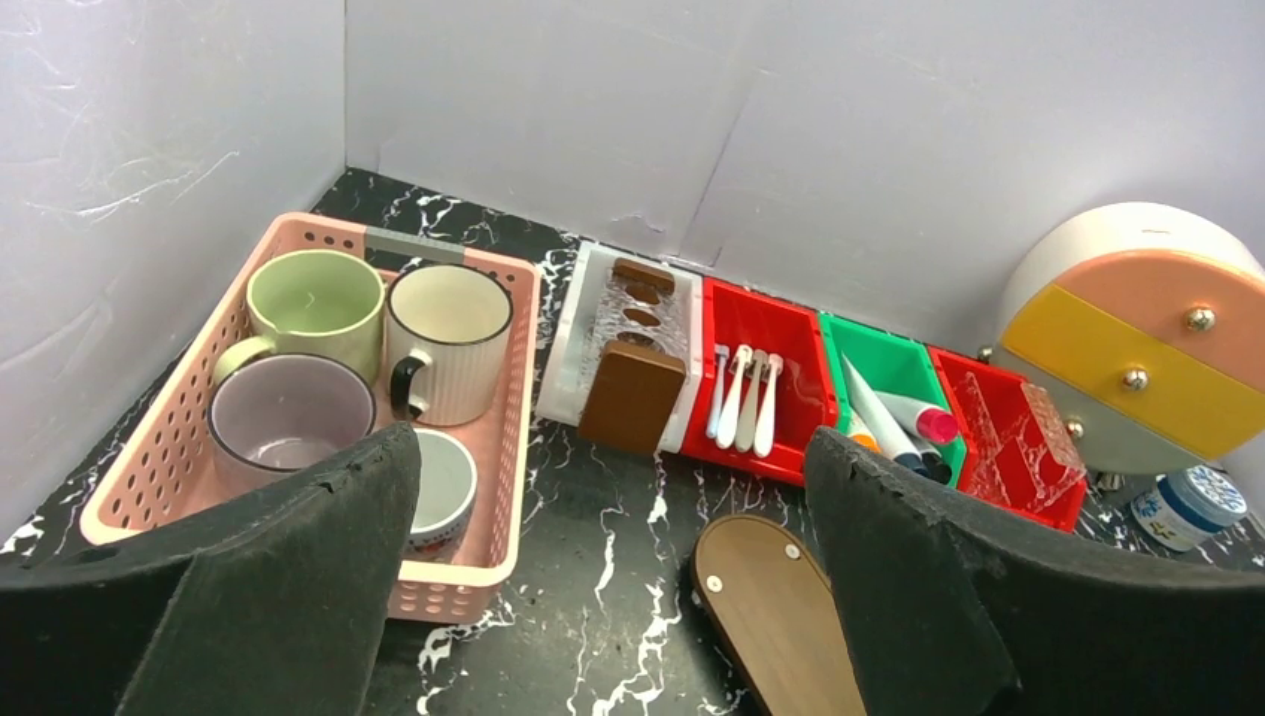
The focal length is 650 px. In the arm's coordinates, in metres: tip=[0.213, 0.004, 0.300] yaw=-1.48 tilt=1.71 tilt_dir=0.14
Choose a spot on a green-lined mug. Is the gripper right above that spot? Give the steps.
Green-lined mug: at (314, 291)
Where the gripper would land: below the image
Gap right in the image ≈ -0.167 m
Gap up in the image ≈ 0.283 m
Image right, in the arm's axes = (cos(yaw), sin(yaw)) = (cos(-1.48), sin(-1.48)) = (0.091, -0.996)
Image up, in the arm's axes = (-sin(yaw), cos(yaw)) = (0.996, 0.091)
Move = gap right × image right + gap up × image up = -0.167 × (0.091, -0.996) + 0.283 × (0.996, 0.091) = (0.267, 0.192) m
Target = tip + move = (0.213, 0.004) + (0.267, 0.192) = (0.480, 0.196) m
Length of the move = √(0.267² + 0.192²) = 0.329 m
Lined up (within 0.02 m)? 0.329 ≥ 0.02, so no
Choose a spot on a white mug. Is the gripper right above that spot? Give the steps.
White mug: at (449, 306)
Where the gripper would land: below the image
Gap right in the image ≈ -0.072 m
Gap up in the image ≈ 0.299 m
Image right, in the arm's axes = (cos(yaw), sin(yaw)) = (cos(-1.48), sin(-1.48)) = (0.091, -0.996)
Image up, in the arm's axes = (-sin(yaw), cos(yaw)) = (0.996, 0.091)
Move = gap right × image right + gap up × image up = -0.072 × (0.091, -0.996) + 0.299 × (0.996, 0.091) = (0.291, 0.099) m
Target = tip + move = (0.213, 0.004) + (0.291, 0.099) = (0.504, 0.103) m
Length of the move = √(0.291² + 0.099²) = 0.307 m
Lined up (within 0.02 m)? 0.307 ≥ 0.02, so no
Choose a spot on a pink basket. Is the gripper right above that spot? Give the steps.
Pink basket: at (160, 485)
Where the gripper would land: below the image
Gap right in the image ≈ -0.197 m
Gap up in the image ≈ 0.122 m
Image right, in the arm's axes = (cos(yaw), sin(yaw)) = (cos(-1.48), sin(-1.48)) = (0.091, -0.996)
Image up, in the arm's axes = (-sin(yaw), cos(yaw)) = (0.996, 0.091)
Move = gap right × image right + gap up × image up = -0.197 × (0.091, -0.996) + 0.122 × (0.996, 0.091) = (0.104, 0.207) m
Target = tip + move = (0.213, 0.004) + (0.104, 0.207) = (0.317, 0.211) m
Length of the move = √(0.104² + 0.207²) = 0.232 m
Lined up (within 0.02 m)? 0.232 ≥ 0.02, so no
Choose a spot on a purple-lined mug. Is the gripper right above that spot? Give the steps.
Purple-lined mug: at (291, 410)
Where the gripper would land: below the image
Gap right in the image ≈ -0.149 m
Gap up in the image ≈ 0.189 m
Image right, in the arm's axes = (cos(yaw), sin(yaw)) = (cos(-1.48), sin(-1.48)) = (0.091, -0.996)
Image up, in the arm's axes = (-sin(yaw), cos(yaw)) = (0.996, 0.091)
Move = gap right × image right + gap up × image up = -0.149 × (0.091, -0.996) + 0.189 × (0.996, 0.091) = (0.175, 0.166) m
Target = tip + move = (0.213, 0.004) + (0.175, 0.166) = (0.388, 0.170) m
Length of the move = √(0.175² + 0.166²) = 0.241 m
Lined up (within 0.02 m)? 0.241 ≥ 0.02, so no
